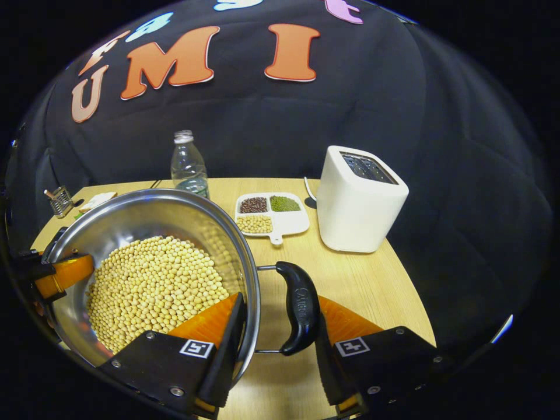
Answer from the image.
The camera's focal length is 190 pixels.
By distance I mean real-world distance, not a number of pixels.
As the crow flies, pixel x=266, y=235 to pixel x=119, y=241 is 244 millimeters.
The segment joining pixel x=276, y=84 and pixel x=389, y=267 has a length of 591 millimeters.
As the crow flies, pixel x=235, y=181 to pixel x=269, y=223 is 266 millimeters.
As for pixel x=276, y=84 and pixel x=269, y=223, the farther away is pixel x=276, y=84.
